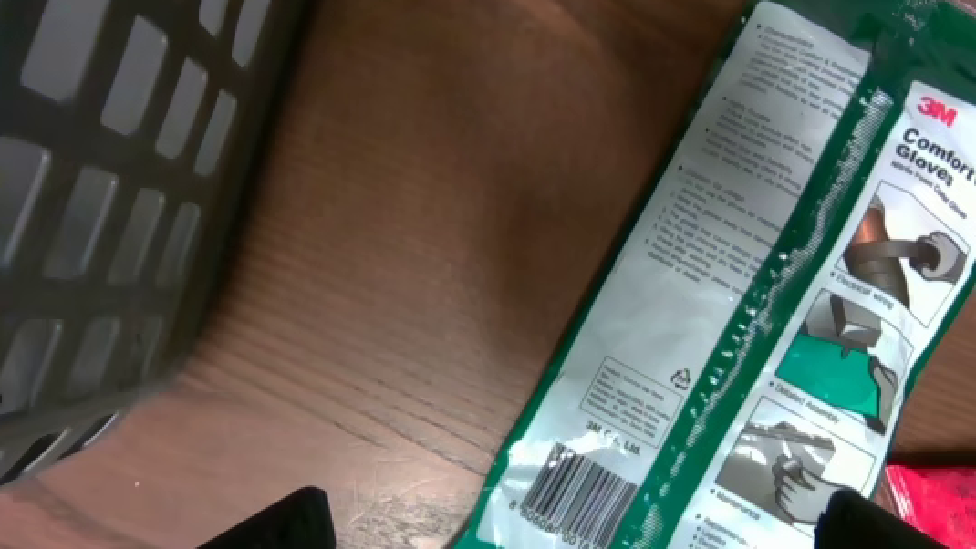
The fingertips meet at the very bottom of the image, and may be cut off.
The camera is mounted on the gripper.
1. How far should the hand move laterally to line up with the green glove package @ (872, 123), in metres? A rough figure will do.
0.12 m to the right
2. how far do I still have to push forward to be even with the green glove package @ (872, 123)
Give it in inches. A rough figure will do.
About 7 in
